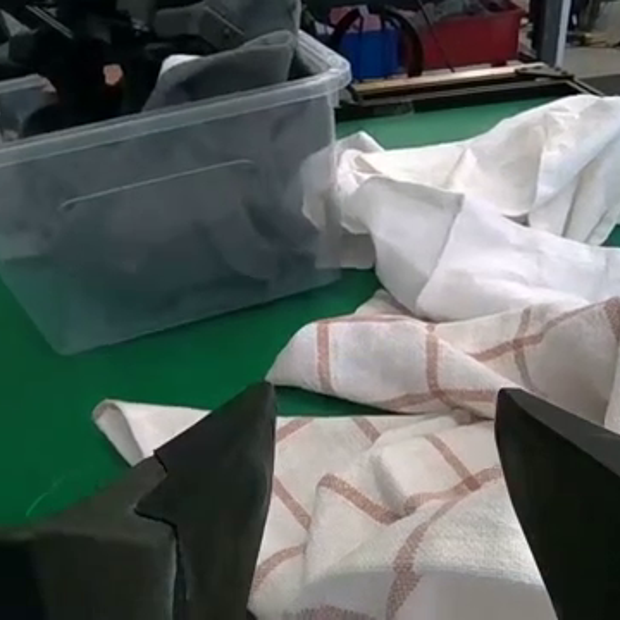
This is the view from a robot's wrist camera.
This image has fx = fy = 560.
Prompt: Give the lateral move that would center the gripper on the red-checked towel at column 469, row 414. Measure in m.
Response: 0.061 metres right

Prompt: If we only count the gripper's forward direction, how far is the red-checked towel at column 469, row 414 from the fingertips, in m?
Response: 0.152 metres

